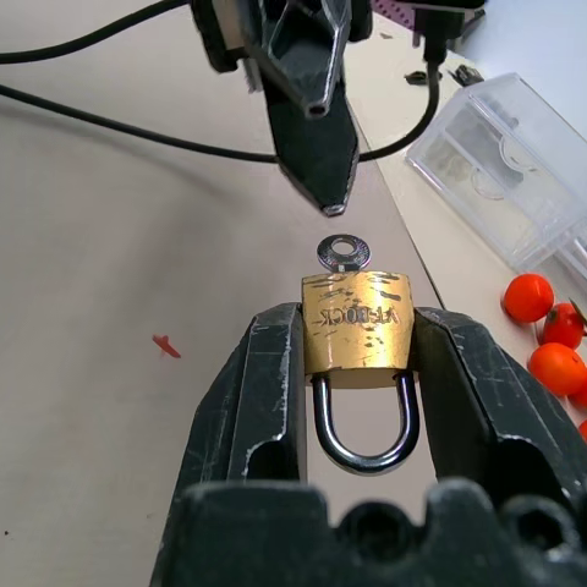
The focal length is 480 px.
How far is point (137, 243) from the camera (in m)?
0.25
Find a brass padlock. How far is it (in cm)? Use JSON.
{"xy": [357, 330], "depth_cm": 9.2}
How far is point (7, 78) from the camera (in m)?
0.26
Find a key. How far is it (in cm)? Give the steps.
Location: (343, 253)
Endpoints: (317, 253), (369, 253)
Span in the image = 369 - 317 = 52 px
Physical span ≈ 1.2 cm
Depth = focal length × physical span / span in the image = 480 × 1.2 / 52 = 11.1 cm
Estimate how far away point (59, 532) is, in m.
0.17
